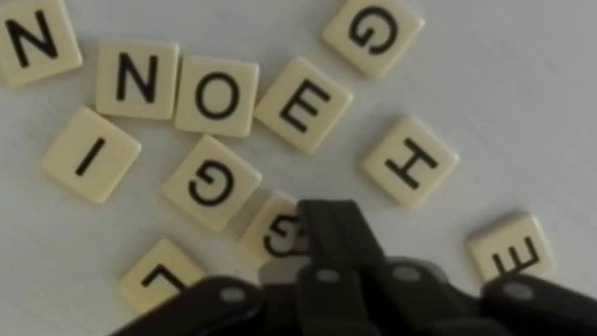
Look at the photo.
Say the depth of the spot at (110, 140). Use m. The camera is 0.162 meters from the spot at (110, 140).
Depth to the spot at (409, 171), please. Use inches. About 7.1 inches from the camera.
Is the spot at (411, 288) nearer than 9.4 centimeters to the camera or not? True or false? False.
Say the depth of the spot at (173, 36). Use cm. The spot at (173, 36) sits about 16.2 centimeters away.
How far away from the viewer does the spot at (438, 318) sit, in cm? The spot at (438, 318) sits about 11.6 centimeters away.
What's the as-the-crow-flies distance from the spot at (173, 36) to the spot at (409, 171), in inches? approx 2.7 inches
